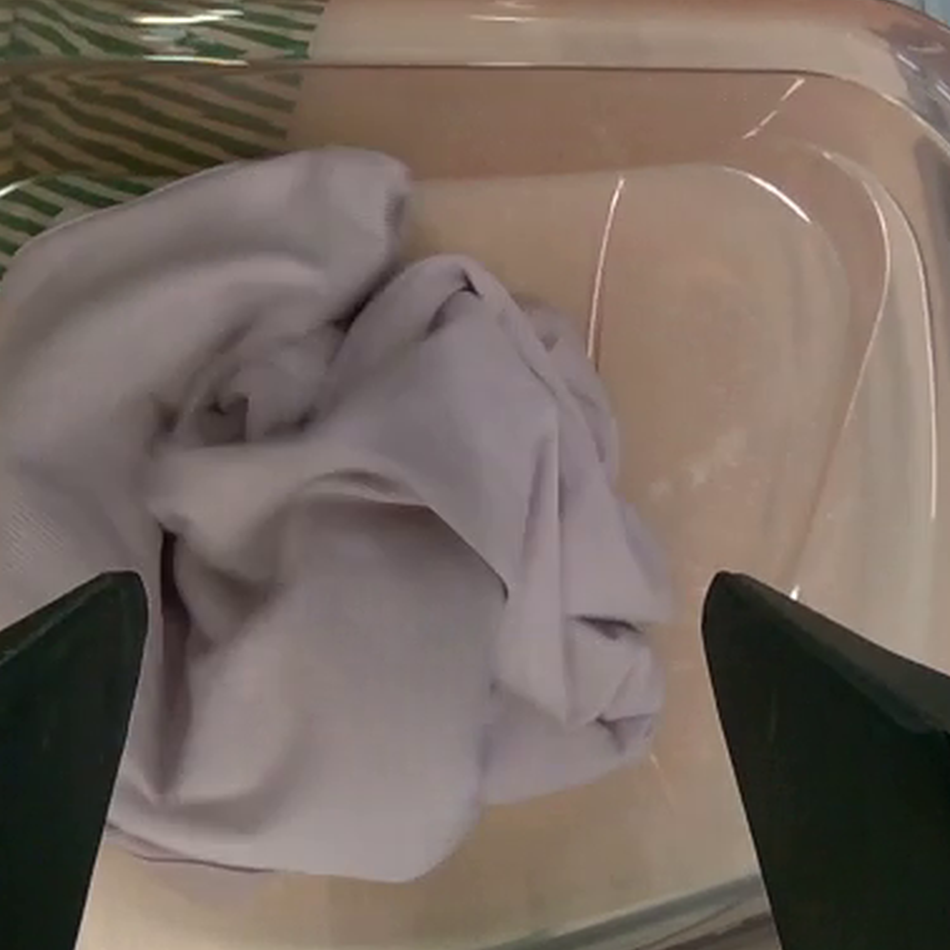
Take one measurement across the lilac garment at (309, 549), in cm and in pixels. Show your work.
Real span ≈ 21.5 cm
Edge pixels: (175, 183), (426, 868)
Apparent span = sqrt((426 - 175)^2 + (868 - 183)^2) = 730 px
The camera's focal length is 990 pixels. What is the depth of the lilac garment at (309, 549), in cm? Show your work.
Distance = focal length * real span / apparent span = 990 * 21.5 / 730 = 29.2 cm
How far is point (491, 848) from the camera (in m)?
0.368
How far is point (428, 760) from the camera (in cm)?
28.1
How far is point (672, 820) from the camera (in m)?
0.374
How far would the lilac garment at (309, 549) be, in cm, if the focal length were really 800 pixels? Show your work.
Distance = focal length * real span / apparent span = 800 * 21.5 / 730 = 23.6 cm
